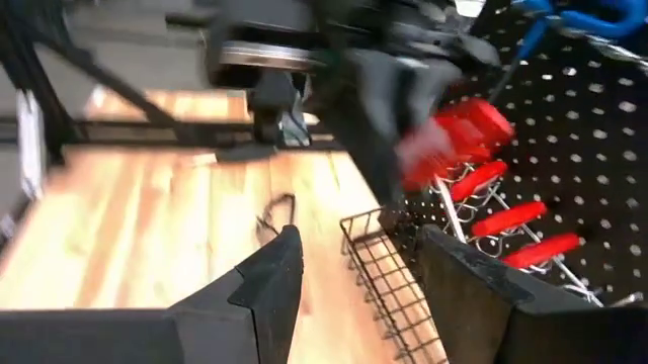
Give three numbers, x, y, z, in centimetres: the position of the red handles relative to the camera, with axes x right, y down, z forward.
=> (15.1, 2.9, 27.9)
